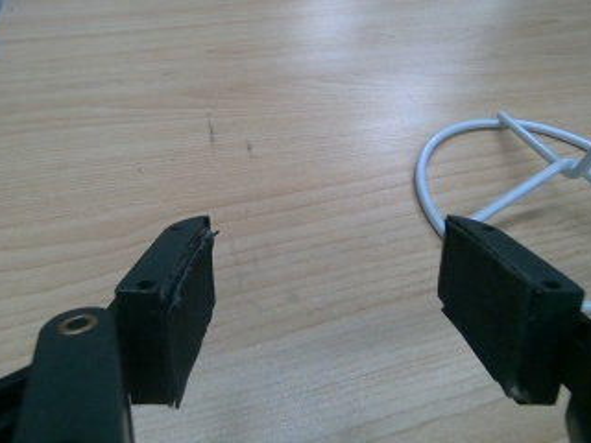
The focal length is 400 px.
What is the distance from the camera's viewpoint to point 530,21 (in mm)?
374

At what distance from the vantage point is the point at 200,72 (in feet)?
0.944

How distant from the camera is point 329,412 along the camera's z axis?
14.8 centimetres

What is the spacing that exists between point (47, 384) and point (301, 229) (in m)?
0.155

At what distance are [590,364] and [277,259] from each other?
13.7cm

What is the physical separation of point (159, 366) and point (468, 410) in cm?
12.9

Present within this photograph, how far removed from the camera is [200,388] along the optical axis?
5.93 inches

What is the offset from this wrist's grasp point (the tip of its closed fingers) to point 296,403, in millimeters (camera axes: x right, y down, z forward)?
(-6, 61, 36)

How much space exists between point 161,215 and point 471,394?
0.160m

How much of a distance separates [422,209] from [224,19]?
247 mm

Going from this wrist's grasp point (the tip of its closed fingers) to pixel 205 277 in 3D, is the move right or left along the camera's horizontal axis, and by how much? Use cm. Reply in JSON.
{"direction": "left", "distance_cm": 2.7}

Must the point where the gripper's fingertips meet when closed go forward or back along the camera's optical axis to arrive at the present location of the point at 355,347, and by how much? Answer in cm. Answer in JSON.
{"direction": "forward", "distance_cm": 5.1}

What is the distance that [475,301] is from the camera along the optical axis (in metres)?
0.088

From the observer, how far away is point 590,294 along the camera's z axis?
18.7 centimetres

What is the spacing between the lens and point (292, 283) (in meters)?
0.182

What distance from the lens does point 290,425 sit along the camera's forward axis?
0.145 m

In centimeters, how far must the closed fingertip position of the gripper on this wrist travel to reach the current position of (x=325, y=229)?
8.9

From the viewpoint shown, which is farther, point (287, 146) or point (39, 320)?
point (287, 146)

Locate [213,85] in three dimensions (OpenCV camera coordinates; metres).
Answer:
(-0.058, -0.095, 0.278)

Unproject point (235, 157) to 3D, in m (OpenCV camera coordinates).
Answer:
(-0.035, -0.037, 0.232)

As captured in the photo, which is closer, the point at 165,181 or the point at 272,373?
the point at 272,373

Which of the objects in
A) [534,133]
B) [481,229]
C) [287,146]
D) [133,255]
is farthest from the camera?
[534,133]

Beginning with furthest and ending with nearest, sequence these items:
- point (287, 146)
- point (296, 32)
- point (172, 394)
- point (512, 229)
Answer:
point (296, 32), point (287, 146), point (512, 229), point (172, 394)

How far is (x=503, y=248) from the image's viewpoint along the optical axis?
3.30 inches

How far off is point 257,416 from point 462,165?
0.180 meters

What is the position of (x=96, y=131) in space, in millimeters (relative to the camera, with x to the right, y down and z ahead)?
(-122, -55, 241)

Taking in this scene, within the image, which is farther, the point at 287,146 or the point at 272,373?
the point at 287,146
